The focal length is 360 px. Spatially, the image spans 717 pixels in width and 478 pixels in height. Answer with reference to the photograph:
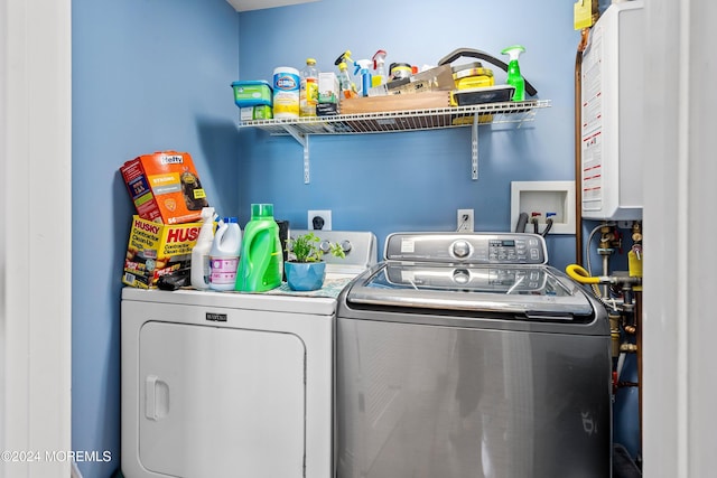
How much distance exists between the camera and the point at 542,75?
1836mm

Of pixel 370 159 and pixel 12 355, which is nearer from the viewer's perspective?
pixel 12 355

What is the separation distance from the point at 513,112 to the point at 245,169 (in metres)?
1.56

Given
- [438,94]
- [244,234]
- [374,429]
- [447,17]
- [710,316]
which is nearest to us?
[710,316]

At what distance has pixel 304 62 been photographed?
2.15 metres

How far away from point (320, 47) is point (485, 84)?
40.9 inches

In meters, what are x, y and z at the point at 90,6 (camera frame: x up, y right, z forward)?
(0.84, -0.96, 1.29)

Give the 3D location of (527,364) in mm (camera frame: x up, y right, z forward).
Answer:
(-360, 484, 1028)

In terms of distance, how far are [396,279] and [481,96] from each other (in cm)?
87

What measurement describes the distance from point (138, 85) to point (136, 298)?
34.6 inches

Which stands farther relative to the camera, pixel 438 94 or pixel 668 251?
pixel 438 94

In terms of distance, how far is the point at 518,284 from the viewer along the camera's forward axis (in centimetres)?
129

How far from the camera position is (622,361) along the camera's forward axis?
1702 millimetres

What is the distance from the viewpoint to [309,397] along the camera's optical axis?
118 centimetres

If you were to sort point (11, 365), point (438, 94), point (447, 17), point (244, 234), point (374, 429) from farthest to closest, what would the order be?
point (447, 17) → point (438, 94) → point (244, 234) → point (374, 429) → point (11, 365)

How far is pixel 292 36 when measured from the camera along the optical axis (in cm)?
216

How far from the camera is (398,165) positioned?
6.68ft

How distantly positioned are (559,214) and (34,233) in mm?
2023

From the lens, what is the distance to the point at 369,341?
3.76 ft

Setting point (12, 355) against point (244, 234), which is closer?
point (12, 355)

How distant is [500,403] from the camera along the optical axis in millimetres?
1050

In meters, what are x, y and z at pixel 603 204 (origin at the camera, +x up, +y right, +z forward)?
(0.14, 0.99, 1.45)

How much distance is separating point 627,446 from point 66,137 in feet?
7.91
